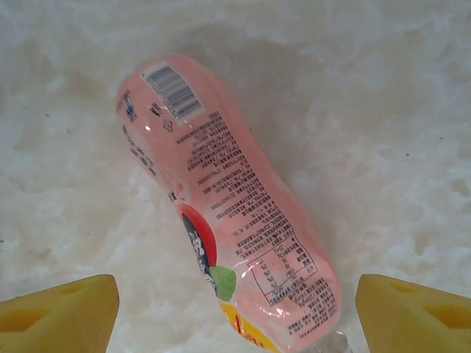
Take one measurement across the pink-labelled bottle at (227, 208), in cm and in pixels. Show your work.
True size ≈ 5.9 cm
Edges: (188, 232), (280, 178)
Apparent size = √((280 - 188)² + (232 - 178)²) = 107 px
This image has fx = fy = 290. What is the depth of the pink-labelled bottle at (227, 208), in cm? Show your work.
Depth = focal length · true size / apparent size = 290 · 5.9 / 107 = 16.0 cm
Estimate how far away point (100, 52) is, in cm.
22.5
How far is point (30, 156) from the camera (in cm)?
22.0
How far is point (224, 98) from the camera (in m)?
0.161
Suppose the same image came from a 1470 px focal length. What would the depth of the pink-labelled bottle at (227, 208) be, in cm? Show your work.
Depth = focal length · true size / apparent size = 1470 · 5.9 / 107 = 81.1 cm
